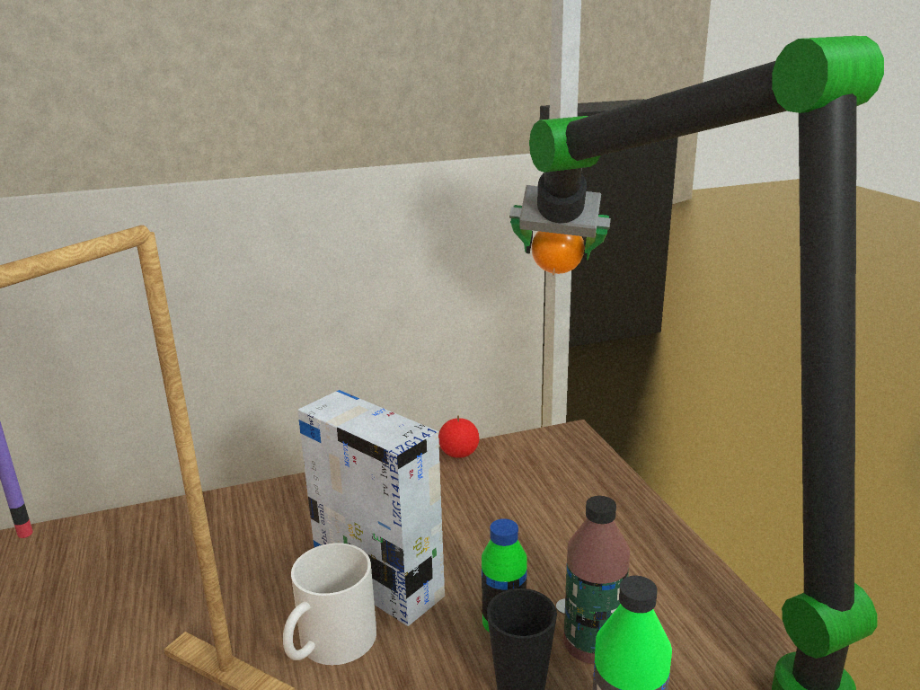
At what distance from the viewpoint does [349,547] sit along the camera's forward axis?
867 millimetres

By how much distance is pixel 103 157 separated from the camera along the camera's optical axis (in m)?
3.051

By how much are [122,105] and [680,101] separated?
287.0 cm

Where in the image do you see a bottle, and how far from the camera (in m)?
(632, 642), 0.635 m

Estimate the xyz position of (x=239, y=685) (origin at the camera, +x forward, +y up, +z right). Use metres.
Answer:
(0.794, -0.347, -0.225)

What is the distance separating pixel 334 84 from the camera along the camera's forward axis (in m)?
3.618

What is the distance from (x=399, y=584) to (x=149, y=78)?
2824 millimetres

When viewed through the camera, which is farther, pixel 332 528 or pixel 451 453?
pixel 451 453

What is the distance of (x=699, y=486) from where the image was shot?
2.401 metres

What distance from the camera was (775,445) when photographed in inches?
102.81

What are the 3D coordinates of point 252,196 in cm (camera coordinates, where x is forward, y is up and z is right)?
(119.6, 22.8, -31.8)

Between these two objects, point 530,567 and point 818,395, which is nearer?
point 818,395

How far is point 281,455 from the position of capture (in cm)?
137.9

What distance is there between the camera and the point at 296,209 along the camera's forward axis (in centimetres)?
122.5

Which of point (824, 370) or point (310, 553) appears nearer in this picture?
point (824, 370)

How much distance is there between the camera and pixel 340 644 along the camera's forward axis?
0.822 m

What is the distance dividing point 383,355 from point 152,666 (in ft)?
2.143

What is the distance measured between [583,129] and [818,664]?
56.8 centimetres
